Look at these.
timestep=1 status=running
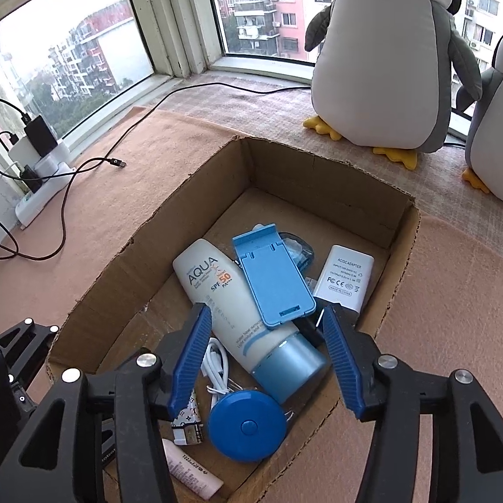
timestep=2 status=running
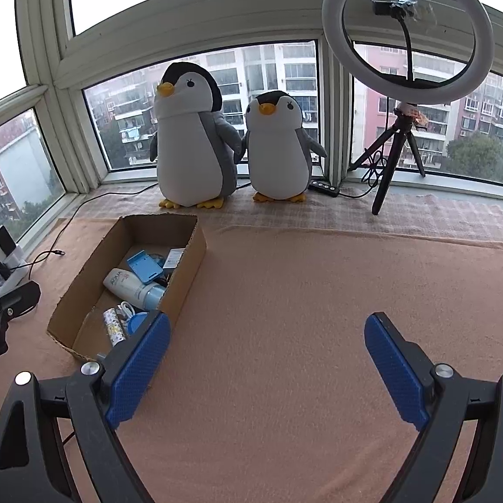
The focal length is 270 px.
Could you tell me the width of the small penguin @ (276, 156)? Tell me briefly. The real-world width of the small penguin @ (276, 156) is close to 132 millimetres.
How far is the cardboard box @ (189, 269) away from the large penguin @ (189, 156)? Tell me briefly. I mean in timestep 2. distance from the cardboard box @ (189, 269) to the large penguin @ (189, 156) is roughly 231 millimetres
